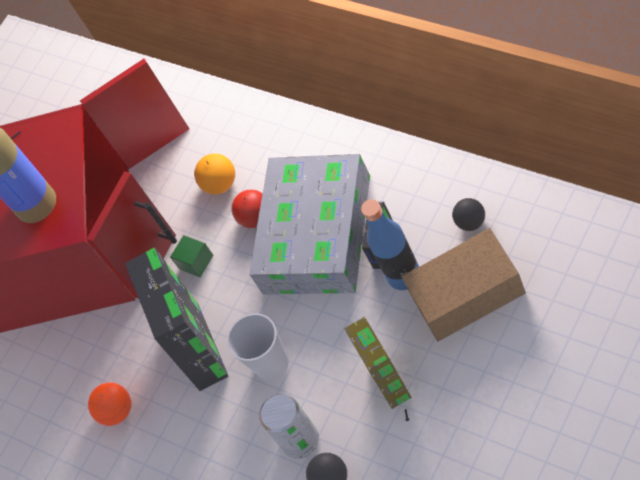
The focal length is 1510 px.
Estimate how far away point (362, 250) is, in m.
2.627
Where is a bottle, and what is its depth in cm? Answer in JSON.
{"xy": [388, 245], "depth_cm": 244.2}
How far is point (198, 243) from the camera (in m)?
2.670
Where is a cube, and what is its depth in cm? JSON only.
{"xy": [191, 256], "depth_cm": 266.1}
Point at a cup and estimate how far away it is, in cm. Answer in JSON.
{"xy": [256, 343], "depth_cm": 255.7}
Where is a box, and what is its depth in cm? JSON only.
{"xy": [310, 225], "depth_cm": 259.1}
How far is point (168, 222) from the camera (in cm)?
277.1
